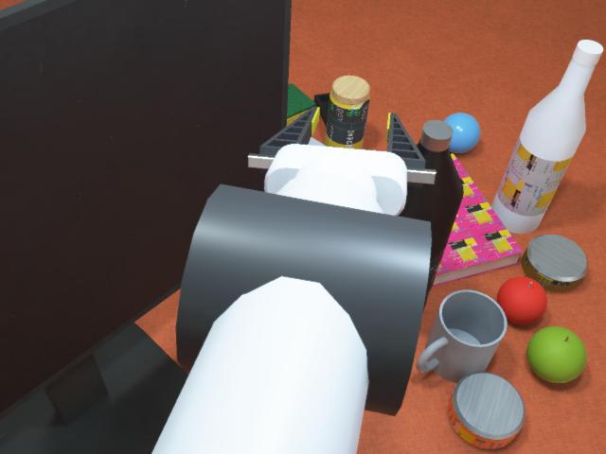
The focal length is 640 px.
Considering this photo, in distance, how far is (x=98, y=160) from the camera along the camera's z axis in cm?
51.9

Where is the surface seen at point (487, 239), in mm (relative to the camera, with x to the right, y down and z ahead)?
(264, 18, 921)

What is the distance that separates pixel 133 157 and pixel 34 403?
368 millimetres

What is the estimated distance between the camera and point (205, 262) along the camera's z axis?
267 mm

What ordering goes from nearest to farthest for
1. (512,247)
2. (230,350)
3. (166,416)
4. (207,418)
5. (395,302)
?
(207,418)
(230,350)
(395,302)
(166,416)
(512,247)

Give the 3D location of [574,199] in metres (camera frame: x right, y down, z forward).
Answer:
(0.433, -0.045, 1.024)

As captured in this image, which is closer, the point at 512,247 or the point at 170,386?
the point at 170,386

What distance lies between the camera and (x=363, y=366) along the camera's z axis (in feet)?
0.83

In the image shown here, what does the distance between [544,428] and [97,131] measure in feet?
2.00

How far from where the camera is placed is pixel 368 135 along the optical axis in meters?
1.10

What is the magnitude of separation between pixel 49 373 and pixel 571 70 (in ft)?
2.25

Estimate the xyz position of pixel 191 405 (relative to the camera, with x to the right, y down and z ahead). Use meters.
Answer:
(-0.038, 0.061, 0.218)

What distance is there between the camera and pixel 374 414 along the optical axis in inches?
30.18

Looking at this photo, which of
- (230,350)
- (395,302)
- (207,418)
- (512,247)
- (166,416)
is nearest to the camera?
(207,418)

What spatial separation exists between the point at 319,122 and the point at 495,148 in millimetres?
304

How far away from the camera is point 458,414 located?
73.7 centimetres

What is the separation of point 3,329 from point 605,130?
1.03 metres

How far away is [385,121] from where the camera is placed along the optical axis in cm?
112.7

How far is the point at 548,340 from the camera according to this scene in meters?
0.78

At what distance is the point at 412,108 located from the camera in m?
1.16

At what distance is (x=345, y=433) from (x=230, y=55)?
418mm

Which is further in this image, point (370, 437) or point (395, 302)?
point (370, 437)
